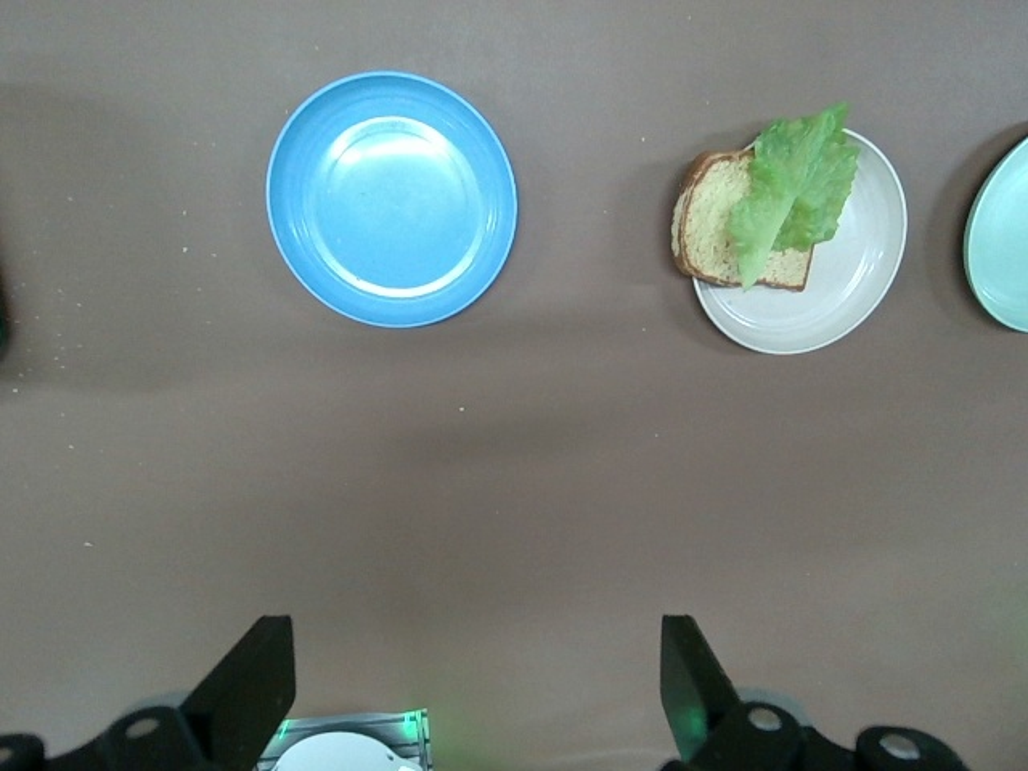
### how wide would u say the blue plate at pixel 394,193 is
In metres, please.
Probably around 0.199 m.

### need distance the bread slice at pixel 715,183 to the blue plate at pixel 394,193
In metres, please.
My estimate is 0.260 m.

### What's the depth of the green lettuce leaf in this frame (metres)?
It's 0.491 m away.

